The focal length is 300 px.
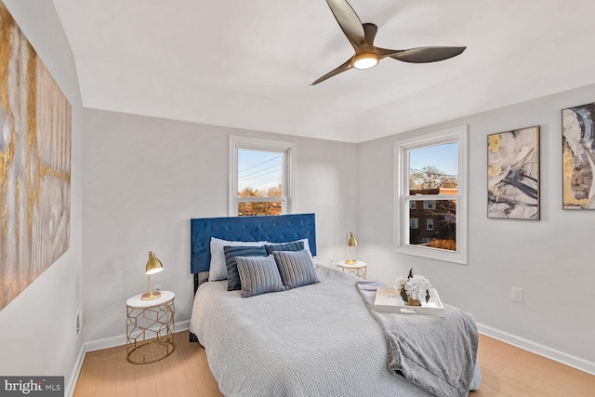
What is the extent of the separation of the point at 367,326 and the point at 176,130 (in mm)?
2631

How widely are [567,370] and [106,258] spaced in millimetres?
4063

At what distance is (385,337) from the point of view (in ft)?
5.87

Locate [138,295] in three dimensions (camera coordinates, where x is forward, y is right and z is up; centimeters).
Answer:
(286, -151, -92)

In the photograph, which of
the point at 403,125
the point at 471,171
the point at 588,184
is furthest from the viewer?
the point at 403,125

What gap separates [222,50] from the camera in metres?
2.46

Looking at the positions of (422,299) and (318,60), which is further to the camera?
(318,60)

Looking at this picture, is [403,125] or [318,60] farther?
[403,125]

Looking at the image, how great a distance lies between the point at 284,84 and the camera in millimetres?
3188

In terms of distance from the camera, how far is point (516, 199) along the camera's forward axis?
277 cm

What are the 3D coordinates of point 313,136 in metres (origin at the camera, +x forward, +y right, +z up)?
(4.05, 0.22, 0.84)

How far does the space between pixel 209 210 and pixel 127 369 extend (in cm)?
160

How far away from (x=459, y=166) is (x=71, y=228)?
11.9ft

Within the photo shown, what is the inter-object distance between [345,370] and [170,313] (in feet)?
7.26

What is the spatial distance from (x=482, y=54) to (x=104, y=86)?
3.35 m

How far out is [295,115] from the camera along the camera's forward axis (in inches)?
151

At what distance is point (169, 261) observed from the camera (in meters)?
3.12

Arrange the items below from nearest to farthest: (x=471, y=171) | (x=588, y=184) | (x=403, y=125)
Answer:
(x=588, y=184), (x=471, y=171), (x=403, y=125)

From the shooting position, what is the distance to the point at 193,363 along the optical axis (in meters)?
2.56

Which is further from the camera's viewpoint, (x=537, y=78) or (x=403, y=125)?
(x=403, y=125)

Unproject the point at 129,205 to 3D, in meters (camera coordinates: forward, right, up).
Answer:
(2.94, -1.64, -0.07)

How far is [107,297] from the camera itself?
284 cm

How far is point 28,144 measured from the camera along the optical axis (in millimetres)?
1224
